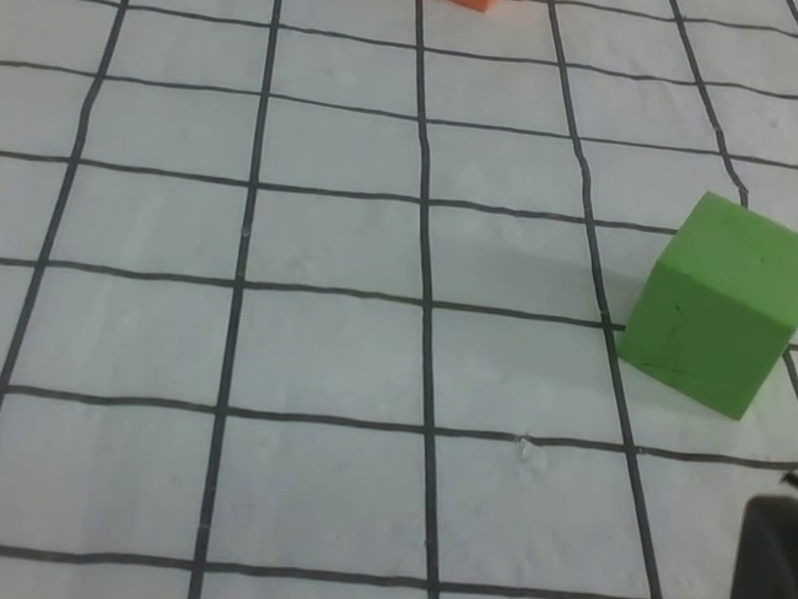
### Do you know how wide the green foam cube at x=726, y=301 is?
35 millimetres

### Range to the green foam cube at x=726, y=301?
256 millimetres

